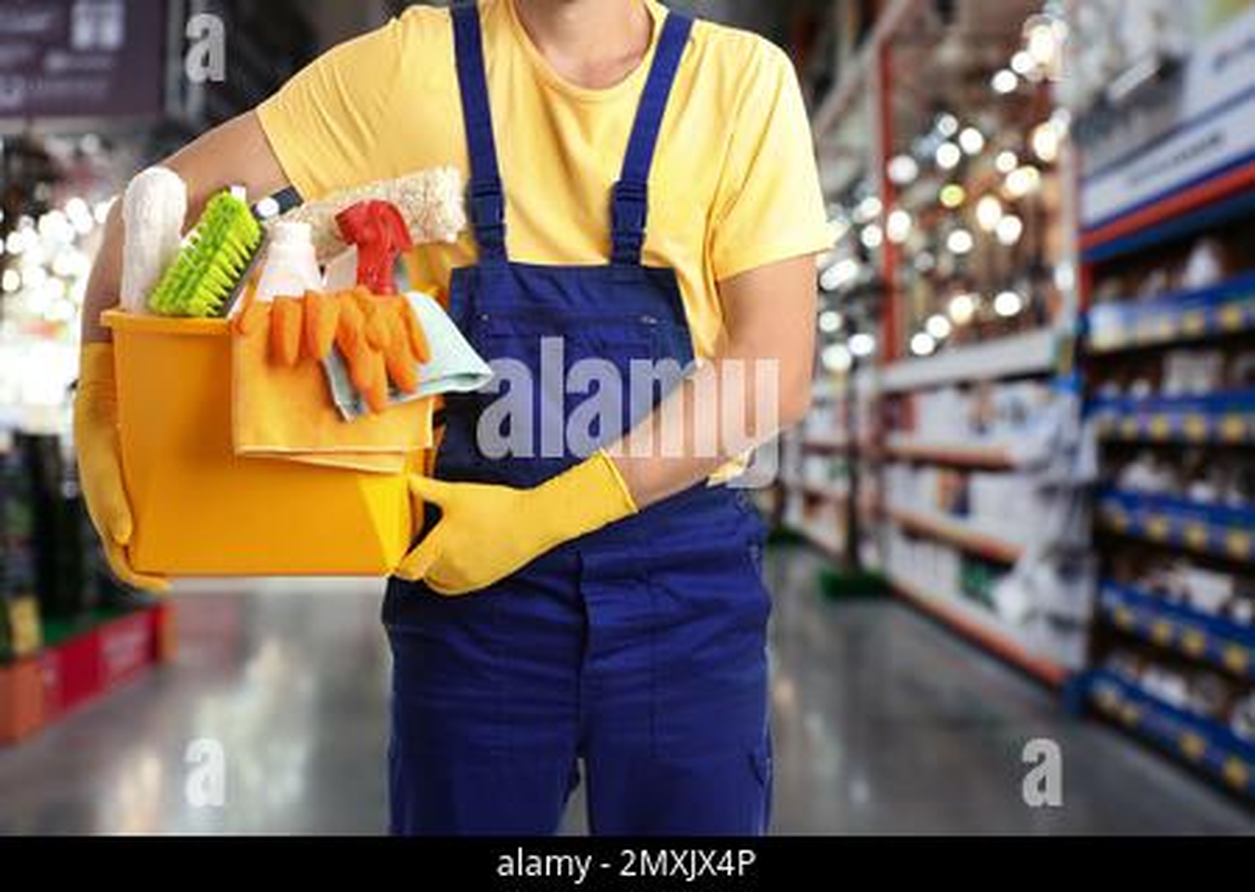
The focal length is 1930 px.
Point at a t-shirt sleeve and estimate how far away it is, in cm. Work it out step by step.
Pixel: (768, 177)
Edge pixels: (762, 266), (776, 48)
Size in pixels = √((776 − 762)² + (266 − 48)²) = 218 px
True size ≈ 23.2 cm
Distance from the camera = focal length × true size / size in pixels = 1930 × 23.2 / 218 = 205.4 cm
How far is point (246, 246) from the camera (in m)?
1.860
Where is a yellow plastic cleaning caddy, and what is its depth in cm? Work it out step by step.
Pixel: (227, 486)
Edge pixels: (104, 321), (380, 575)
Size in pixels = √((380 − 104)² + (575 − 321)²) = 375 px
True size ≈ 36.2 cm
Distance from the camera = focal length × true size / size in pixels = 1930 × 36.2 / 375 = 186.3 cm
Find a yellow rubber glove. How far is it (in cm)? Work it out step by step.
Pixel: (104, 464)
Edge pixels: (85, 344), (126, 583)
Size in pixels = √((126 − 85)² + (583 − 344)²) = 242 px
True size ≈ 25.0 cm
Distance from the camera = focal length × true size / size in pixels = 1930 × 25.0 / 242 = 199.4 cm
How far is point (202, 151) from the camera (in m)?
2.008
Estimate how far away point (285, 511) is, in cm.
186.4
